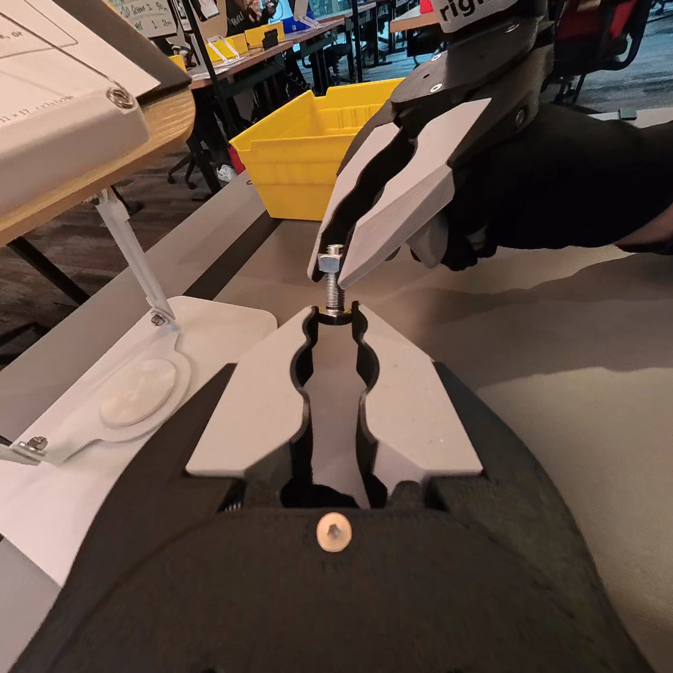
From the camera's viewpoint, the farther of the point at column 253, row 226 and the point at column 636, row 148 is the point at column 253, row 226.
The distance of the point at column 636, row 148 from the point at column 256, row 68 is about two hundred seventy-six centimetres.
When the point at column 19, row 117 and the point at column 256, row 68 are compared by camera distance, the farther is the point at column 256, row 68.
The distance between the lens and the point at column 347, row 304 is twenty-seven centimetres.
